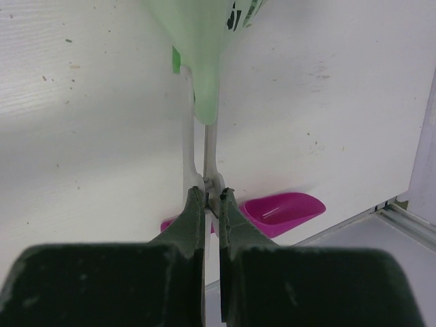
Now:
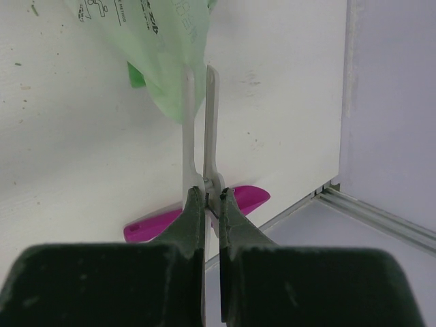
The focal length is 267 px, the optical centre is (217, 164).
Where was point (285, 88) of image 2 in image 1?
[358, 85]
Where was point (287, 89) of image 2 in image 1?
[361, 86]
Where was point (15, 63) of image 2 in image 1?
[66, 39]
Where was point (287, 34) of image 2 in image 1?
[371, 19]
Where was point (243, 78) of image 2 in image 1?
[310, 69]
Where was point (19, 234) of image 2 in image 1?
[58, 216]
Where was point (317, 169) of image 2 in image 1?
[382, 182]
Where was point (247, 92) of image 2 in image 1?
[313, 87]
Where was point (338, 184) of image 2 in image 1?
[405, 202]
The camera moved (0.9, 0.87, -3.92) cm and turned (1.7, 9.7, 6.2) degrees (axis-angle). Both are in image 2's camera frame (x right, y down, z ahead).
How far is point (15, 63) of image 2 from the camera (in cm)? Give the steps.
Same point in image 1: (66, 39)
Lens distortion: small
Corrected for the turn = (66, 39) rotated by (-1.7, -9.7, -6.2) degrees = (-12, 55)
Shift in x = -12 - 15 = -27 px
Pixels from centre = -12 - 217 = -229 px
Depth = (focal length * move right - pixels from centre * move ahead) / shift = (267 * 0.9 - (-229) * (-3.92)) / (-27) = (240.3 - 897.68) / (-27) = -657.38 / (-27) = 24.3 cm
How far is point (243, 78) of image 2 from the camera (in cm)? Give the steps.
Same point in image 1: (310, 69)
Lens distortion: small
Corrected for the turn = (310, 69) rotated by (-1.7, -9.7, -6.2) degrees = (251, 75)
Shift in x = 251 - 243 = 8 px, too small to triangulate
Estimated depth: about 39.7 cm
